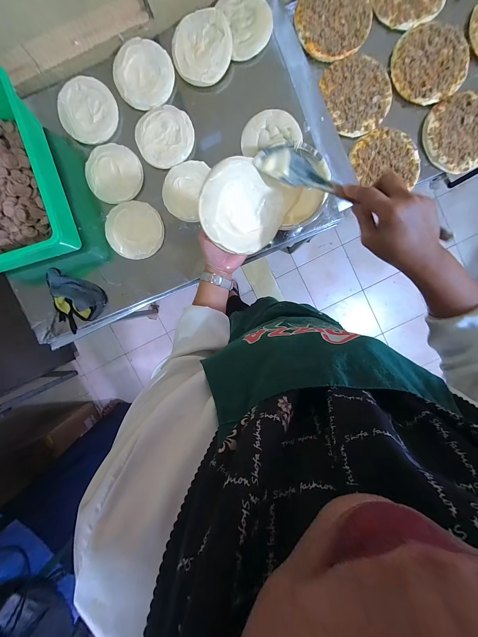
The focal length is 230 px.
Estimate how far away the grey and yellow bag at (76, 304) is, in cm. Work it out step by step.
Edge pixels: (46, 272), (98, 317)
Physical size ≈ 18.3 cm
Size in the image = √((98 - 46)² + (317 - 272)²) = 69 px
Depth = focal length · physical size / size in the image = 230 · 18.3 / 69 = 61.0 cm
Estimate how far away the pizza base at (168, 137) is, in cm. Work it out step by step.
Edge pixels: (165, 104), (165, 169)
Physical size ≈ 17.2 cm
Size in the image = 169 - 104 = 65 px
Depth = focal length · physical size / size in the image = 230 · 17.2 / 65 = 60.9 cm
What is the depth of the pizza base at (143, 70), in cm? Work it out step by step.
Edge pixels: (143, 38), (143, 111)
Physical size ≈ 18.6 cm
Size in the image = 111 - 38 = 73 px
Depth = focal length · physical size / size in the image = 230 · 18.6 / 73 = 58.6 cm
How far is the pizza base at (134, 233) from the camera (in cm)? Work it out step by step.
Edge pixels: (104, 229), (164, 229)
Physical size ≈ 16.1 cm
Size in the image = 164 - 104 = 60 px
Depth = focal length · physical size / size in the image = 230 · 16.1 / 60 = 61.7 cm
